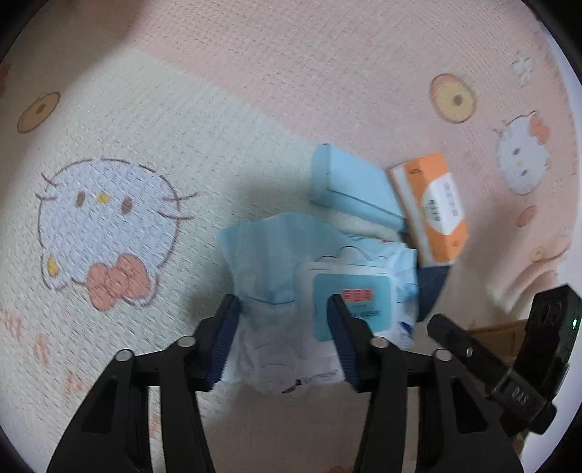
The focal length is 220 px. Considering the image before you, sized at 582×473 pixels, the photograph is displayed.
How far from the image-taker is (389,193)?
200 millimetres

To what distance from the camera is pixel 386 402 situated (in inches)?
1.96

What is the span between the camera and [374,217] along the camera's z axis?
0.665 ft

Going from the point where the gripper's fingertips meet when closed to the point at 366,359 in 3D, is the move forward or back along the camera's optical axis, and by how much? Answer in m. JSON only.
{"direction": "back", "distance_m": 0.056}

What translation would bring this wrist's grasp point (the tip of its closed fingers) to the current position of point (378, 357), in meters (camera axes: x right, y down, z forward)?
(0.034, 0.008, -0.059)

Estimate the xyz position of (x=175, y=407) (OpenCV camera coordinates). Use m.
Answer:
(-0.035, 0.050, 0.049)

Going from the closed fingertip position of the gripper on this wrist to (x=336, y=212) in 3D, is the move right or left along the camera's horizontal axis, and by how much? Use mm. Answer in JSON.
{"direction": "right", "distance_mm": 42}

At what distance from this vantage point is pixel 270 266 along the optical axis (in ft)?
0.43

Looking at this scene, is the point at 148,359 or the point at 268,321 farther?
the point at 268,321

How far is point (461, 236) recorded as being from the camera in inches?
7.39

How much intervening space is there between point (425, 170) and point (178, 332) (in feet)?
0.77

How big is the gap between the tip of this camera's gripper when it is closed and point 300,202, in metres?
0.09

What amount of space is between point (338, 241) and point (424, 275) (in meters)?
0.14

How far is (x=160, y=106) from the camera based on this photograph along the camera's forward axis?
132 millimetres

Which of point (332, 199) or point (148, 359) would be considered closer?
point (148, 359)

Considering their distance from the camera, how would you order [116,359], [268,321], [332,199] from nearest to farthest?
1. [116,359]
2. [268,321]
3. [332,199]

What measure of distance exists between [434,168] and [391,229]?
0.257 ft

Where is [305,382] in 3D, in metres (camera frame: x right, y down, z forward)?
(0.011, 0.090, 0.125)

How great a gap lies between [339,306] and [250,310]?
54 mm

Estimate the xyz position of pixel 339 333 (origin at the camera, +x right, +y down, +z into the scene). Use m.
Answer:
(0.024, 0.042, 0.099)

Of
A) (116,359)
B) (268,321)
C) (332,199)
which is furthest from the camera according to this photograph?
(332,199)

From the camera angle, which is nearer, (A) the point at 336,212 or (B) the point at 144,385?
(B) the point at 144,385

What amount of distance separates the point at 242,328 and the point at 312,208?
109mm

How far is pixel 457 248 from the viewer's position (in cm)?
18.1

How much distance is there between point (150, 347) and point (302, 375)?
107 millimetres

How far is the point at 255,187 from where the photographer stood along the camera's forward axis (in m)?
0.17

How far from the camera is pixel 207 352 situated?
7.6 cm
